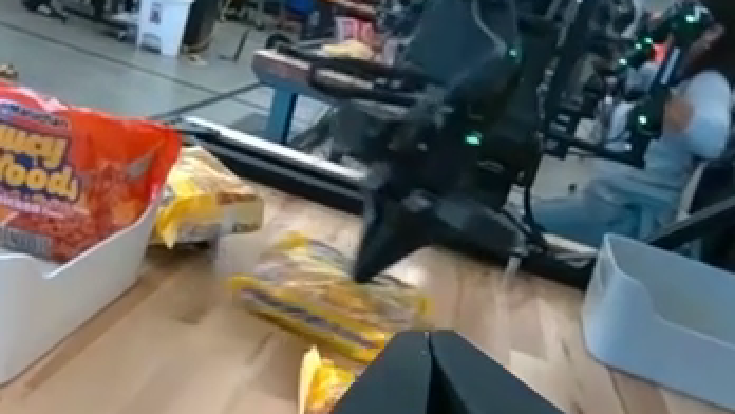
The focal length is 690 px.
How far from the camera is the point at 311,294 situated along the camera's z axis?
50.9 centimetres

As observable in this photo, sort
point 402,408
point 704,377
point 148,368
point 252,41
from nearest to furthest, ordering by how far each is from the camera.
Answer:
point 402,408 < point 148,368 < point 704,377 < point 252,41

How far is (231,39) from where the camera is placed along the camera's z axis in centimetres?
572.9

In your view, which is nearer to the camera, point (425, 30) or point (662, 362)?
point (425, 30)

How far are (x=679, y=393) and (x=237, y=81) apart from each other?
16.675 ft

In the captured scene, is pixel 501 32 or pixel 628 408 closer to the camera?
pixel 501 32

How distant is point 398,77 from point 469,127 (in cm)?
5.9

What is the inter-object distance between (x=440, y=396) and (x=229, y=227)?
46.5cm

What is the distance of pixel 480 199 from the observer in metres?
0.737

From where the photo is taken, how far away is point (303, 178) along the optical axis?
79.4 centimetres

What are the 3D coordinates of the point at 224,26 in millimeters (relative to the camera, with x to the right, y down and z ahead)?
(-1170, -1479, 5711)

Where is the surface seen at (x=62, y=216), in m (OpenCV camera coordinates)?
(-0.203, 0.007, 0.455)

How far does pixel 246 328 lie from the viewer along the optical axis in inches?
18.61

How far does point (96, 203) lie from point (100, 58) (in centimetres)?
501.3

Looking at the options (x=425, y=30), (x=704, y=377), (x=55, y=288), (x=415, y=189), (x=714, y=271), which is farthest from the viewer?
(x=714, y=271)

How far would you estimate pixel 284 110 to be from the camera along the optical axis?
188.5cm

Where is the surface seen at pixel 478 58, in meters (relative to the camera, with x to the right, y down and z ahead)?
(0.069, -0.092, 0.429)

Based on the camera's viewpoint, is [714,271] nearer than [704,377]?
No

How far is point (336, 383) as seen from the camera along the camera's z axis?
0.385 m

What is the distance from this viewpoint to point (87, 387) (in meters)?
0.366

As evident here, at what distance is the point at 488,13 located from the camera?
0.435m

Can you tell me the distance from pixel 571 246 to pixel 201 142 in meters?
0.462

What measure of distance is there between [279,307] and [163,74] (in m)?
4.910
